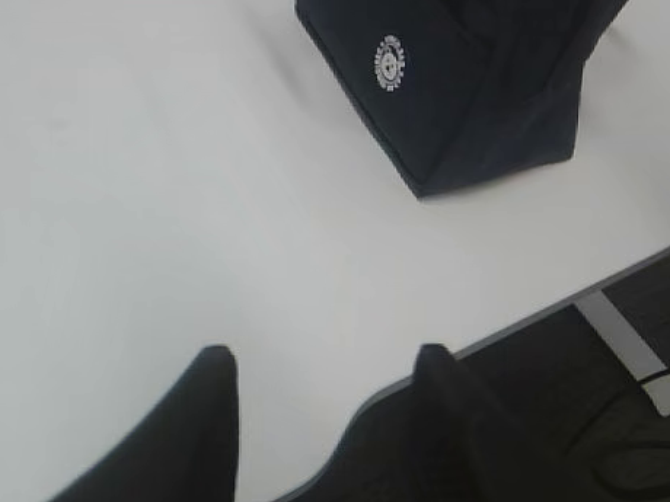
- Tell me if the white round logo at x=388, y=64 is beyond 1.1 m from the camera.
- no
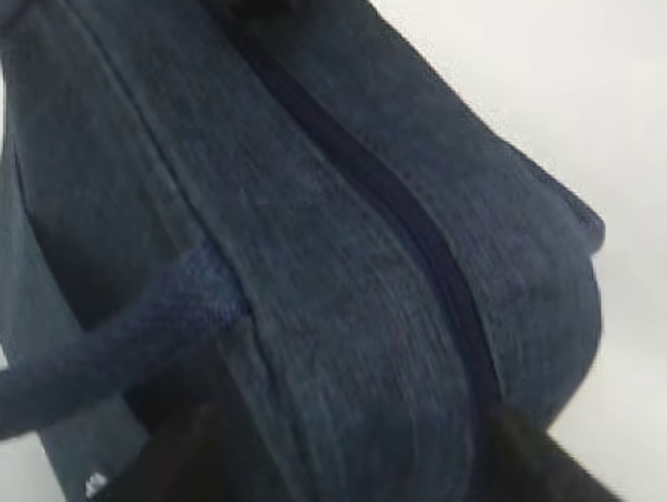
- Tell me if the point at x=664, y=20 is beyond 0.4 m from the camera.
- yes
